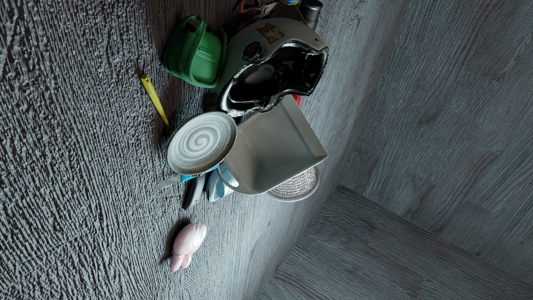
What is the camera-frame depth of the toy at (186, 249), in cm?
112.4
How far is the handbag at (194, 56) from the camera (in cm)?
72.5
